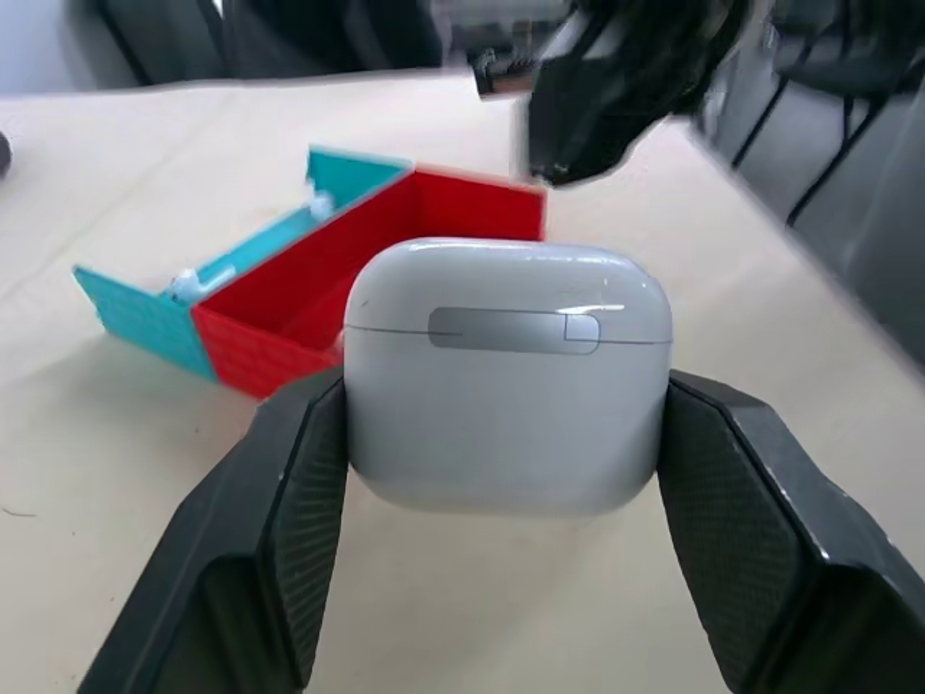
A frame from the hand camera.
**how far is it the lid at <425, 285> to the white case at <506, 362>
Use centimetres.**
1.7

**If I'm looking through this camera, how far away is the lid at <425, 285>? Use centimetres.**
8.6

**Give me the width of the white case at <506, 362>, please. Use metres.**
0.052

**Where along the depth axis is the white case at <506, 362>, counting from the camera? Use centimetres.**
8.7

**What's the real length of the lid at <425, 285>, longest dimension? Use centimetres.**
4.9

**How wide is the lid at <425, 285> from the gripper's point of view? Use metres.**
0.015

